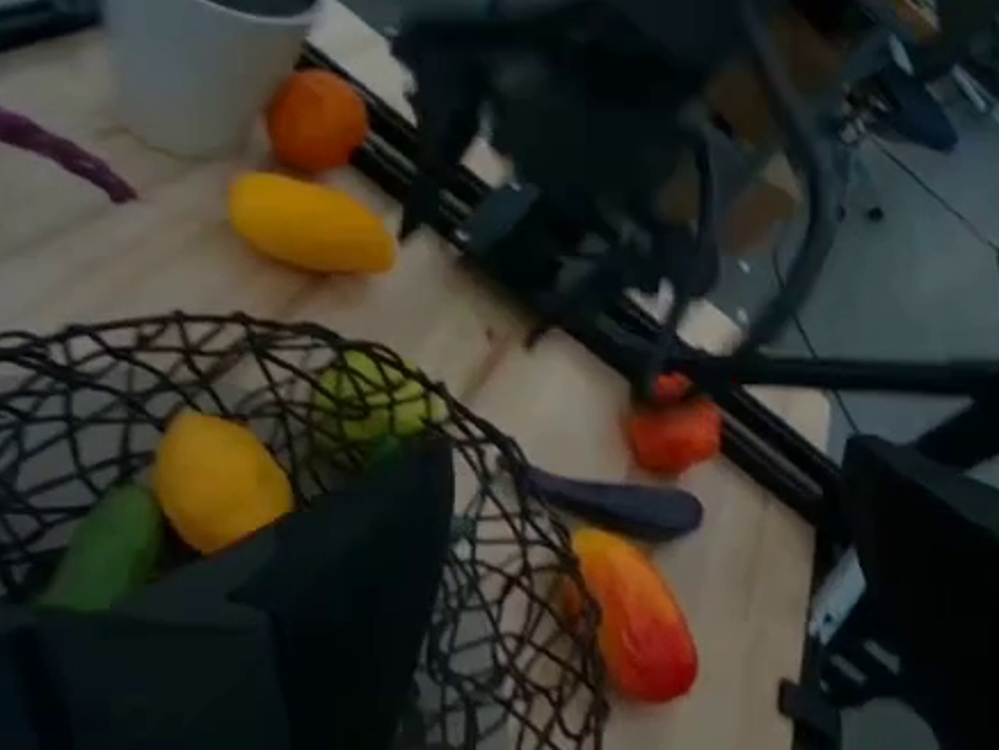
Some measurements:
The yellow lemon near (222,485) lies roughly 30 cm from the fingertips.
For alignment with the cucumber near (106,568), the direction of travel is left.
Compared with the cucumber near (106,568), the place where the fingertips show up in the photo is higher.
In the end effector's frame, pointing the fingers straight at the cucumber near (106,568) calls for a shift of 22 cm to the left and 15 cm down.
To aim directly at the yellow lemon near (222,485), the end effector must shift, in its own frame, down.
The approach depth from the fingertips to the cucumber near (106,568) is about 17 cm.
